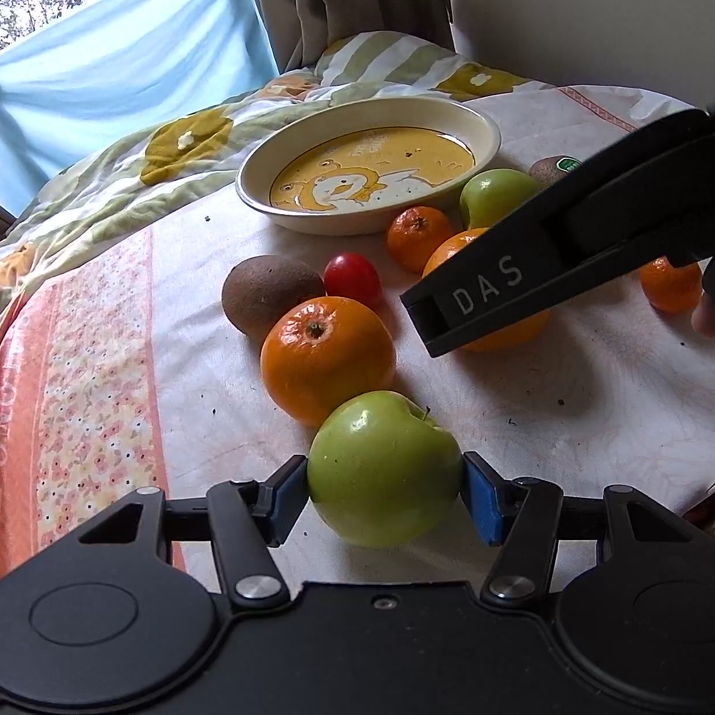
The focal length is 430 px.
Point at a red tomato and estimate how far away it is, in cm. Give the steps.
Position in the image: (353, 281)
Edge pixels: (324, 268), (381, 287)
Size in the image = sqrt((381 - 324)^2 + (287 - 268)^2) = 60 px
Actual size ≈ 3.2 cm
Depth = focal length * actual size / size in the image = 430 * 3.2 / 60 = 22.9 cm
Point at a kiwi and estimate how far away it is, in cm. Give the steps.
Position in the image: (269, 295)
Edge pixels: (230, 322), (302, 262)
Size in the image = sqrt((302 - 230)^2 + (322 - 262)^2) = 94 px
Actual size ≈ 5.0 cm
Depth = focal length * actual size / size in the image = 430 * 5.0 / 94 = 22.9 cm
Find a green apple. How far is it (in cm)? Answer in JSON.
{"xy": [384, 468], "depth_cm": 12.3}
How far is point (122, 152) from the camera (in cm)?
89.3
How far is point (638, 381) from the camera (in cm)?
18.3
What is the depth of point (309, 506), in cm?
17.6
